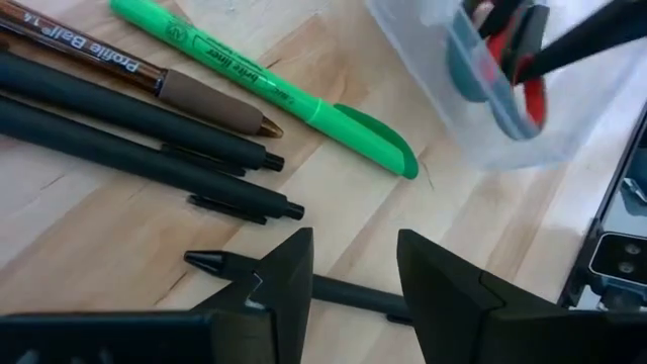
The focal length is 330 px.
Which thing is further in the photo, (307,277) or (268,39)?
(268,39)

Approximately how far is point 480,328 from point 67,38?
12.7cm

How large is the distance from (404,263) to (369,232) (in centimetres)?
6.4

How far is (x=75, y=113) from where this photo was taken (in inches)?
3.90

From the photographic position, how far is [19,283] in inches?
3.70

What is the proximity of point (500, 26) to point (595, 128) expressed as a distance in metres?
0.22

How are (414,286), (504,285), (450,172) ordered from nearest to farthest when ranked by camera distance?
(504,285)
(414,286)
(450,172)

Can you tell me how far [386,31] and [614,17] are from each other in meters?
0.09

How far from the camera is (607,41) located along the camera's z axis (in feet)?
0.45

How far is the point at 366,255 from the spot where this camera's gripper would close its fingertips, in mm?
53

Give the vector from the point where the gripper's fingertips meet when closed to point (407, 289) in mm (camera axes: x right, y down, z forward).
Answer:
(13, 11, -16)

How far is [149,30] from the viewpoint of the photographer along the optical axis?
0.11 m

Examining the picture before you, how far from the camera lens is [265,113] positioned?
13.2 centimetres

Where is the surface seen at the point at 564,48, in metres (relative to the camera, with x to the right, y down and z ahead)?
(0.107, -0.062, 0.145)

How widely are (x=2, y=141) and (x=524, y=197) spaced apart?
0.28m

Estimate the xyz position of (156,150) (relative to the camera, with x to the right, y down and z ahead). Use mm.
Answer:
(-56, -12, 107)

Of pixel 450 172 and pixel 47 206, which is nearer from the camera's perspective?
pixel 47 206

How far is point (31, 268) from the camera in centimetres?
9.5

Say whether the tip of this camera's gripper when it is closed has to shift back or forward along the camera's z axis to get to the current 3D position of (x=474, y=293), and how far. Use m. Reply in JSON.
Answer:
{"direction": "back", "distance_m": 0.046}

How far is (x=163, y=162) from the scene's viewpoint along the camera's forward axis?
0.350ft

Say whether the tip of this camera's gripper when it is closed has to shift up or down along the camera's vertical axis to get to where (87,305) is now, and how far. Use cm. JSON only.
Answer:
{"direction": "down", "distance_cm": 1.9}

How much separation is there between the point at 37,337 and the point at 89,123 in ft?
0.28

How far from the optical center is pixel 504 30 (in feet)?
0.50

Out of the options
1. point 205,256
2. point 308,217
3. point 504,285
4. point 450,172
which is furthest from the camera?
point 450,172

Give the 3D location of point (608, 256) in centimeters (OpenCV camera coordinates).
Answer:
(22.6, 5.6, 25.9)

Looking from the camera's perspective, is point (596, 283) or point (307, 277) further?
point (596, 283)

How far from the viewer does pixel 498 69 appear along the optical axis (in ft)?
0.49
